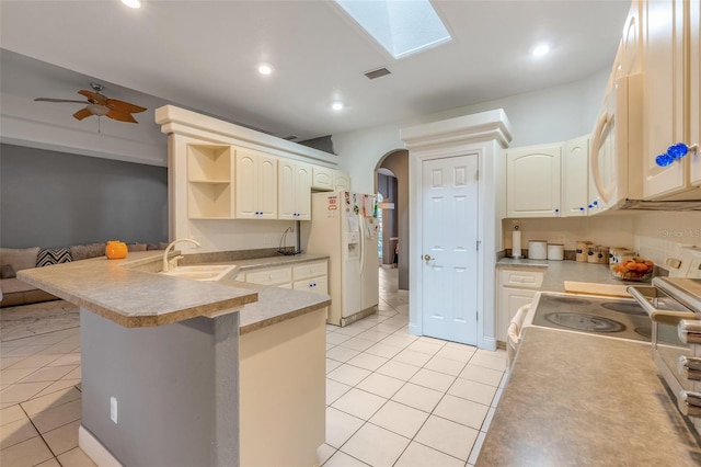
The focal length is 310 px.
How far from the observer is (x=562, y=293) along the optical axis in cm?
175

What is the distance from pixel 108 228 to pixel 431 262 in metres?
6.33

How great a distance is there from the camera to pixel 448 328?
11.2 feet

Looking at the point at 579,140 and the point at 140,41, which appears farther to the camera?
the point at 579,140

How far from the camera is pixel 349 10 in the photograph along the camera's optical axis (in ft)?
7.27

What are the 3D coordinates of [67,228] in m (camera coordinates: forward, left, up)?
(5.66, 5.19, 0.09)

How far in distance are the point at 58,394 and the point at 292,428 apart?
227 centimetres

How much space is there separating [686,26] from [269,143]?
379 centimetres

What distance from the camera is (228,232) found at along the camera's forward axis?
12.6 feet

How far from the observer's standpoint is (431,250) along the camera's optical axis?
3.51 metres

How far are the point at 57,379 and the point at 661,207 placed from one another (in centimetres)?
421

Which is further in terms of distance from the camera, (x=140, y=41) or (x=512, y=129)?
(x=512, y=129)

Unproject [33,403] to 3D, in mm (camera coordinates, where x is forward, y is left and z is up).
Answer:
(2295, 2356, -1266)

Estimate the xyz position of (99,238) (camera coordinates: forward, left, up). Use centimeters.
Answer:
(606, 493, -10)

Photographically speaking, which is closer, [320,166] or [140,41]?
[140,41]

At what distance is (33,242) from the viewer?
5.29m

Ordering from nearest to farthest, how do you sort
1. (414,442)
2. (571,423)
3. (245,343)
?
(571,423), (245,343), (414,442)

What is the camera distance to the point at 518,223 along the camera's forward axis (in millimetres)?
3635

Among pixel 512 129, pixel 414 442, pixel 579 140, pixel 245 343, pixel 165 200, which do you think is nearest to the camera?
pixel 245 343

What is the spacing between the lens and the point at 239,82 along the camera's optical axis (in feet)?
10.6

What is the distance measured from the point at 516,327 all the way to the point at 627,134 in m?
0.90

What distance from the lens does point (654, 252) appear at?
84.5 inches

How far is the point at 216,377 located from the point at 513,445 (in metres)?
0.94
